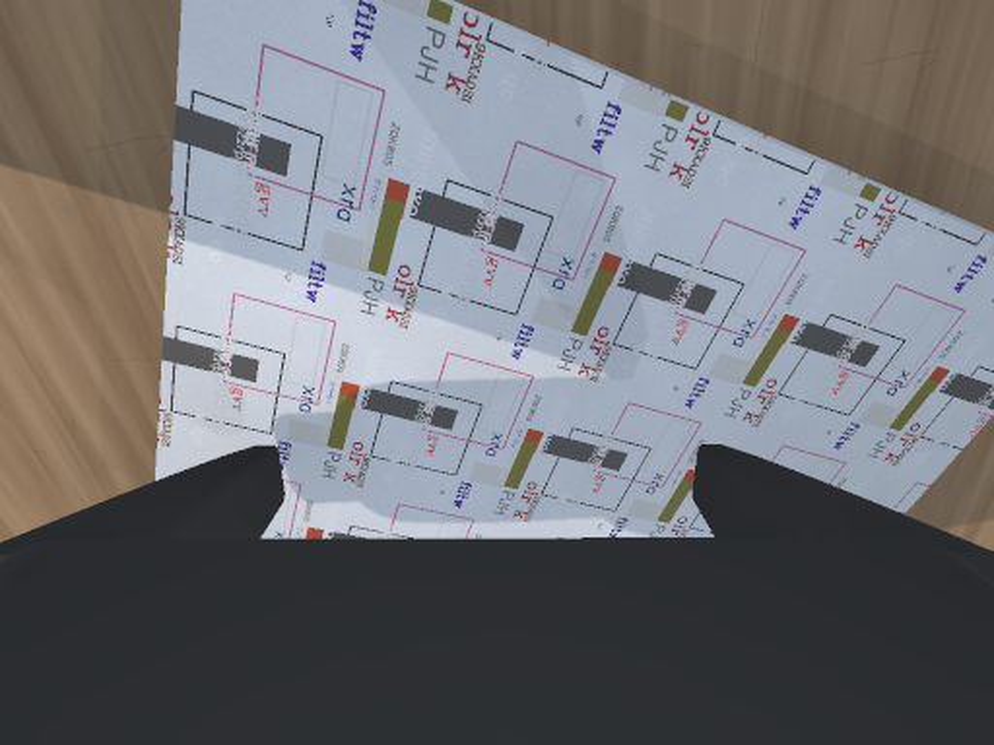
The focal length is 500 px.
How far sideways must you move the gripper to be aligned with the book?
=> 1.1 centimeters right
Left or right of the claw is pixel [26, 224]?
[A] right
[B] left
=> [B]
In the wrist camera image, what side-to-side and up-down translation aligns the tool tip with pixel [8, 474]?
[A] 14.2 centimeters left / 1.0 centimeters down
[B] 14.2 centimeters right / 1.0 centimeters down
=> [A]
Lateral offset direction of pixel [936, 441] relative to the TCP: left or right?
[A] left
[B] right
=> [B]
